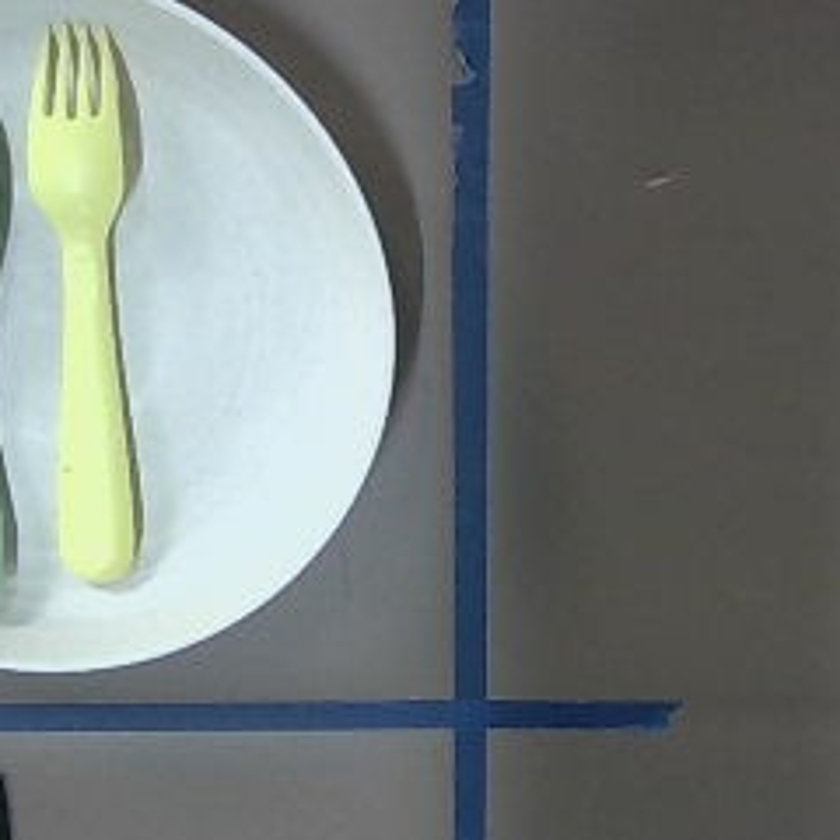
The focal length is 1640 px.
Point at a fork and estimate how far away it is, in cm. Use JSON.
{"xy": [78, 145], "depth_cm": 42.9}
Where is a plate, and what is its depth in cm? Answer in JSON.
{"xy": [257, 292], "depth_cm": 45.5}
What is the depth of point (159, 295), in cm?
45.6
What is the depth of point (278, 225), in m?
0.447
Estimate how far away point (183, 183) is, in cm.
44.6
